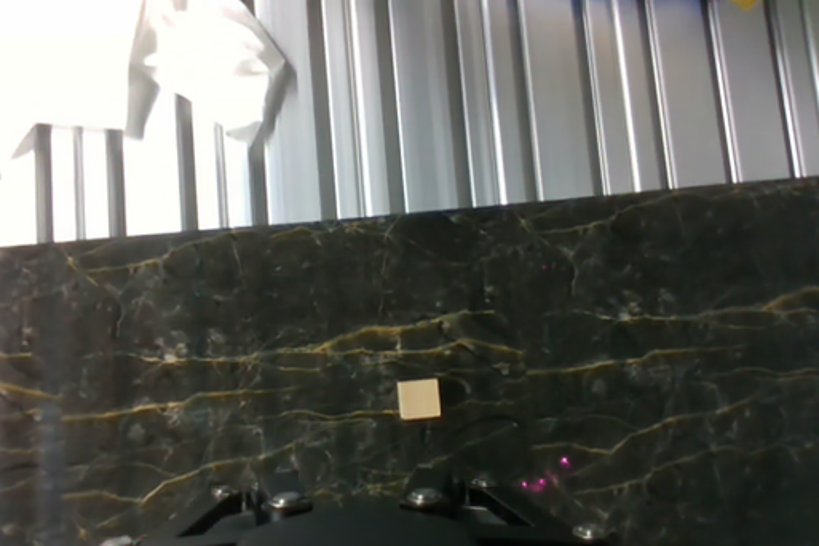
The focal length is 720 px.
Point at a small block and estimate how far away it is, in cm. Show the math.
Pixel: (419, 391)
Opposite edges: (400, 401), (440, 397)
Size in the image = sqrt((440 - 400)**2 + (401 - 397)**2) = 40 px
True size ~ 2.2 cm
Distance = focal length * true size / size in the image = 720 * 2.2 / 40 = 39.6 cm
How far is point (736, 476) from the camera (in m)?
0.404
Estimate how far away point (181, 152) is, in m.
0.415
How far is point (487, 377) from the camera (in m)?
0.405
